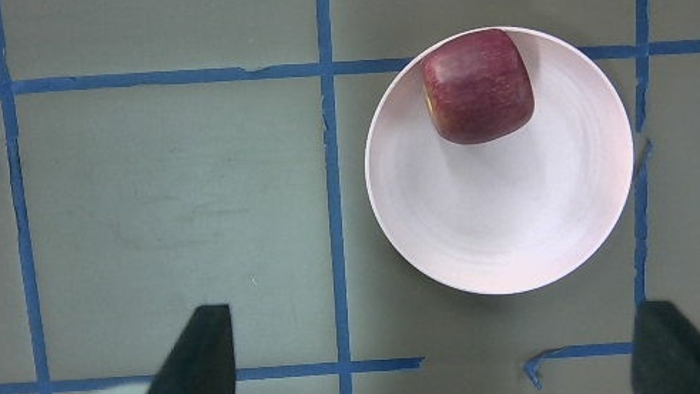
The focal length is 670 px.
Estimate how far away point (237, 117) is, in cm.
50.3
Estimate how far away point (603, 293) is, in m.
0.532
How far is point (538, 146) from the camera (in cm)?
50.8
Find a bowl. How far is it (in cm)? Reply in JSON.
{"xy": [501, 217], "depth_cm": 51.5}
